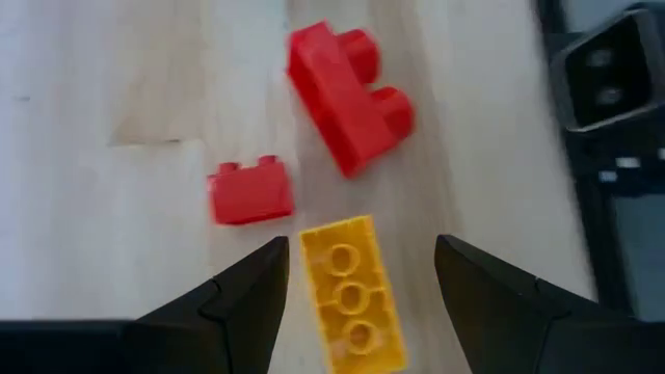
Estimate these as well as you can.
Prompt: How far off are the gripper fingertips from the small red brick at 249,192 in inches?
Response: 2.0 in

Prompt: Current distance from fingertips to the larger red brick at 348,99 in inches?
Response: 2.5 in

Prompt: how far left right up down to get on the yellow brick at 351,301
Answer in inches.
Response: 0.1 in left; 1.4 in down

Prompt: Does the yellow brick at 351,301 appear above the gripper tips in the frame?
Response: No

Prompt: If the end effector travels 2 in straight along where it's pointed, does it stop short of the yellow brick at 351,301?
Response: No

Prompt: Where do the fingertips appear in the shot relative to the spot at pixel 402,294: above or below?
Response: Above

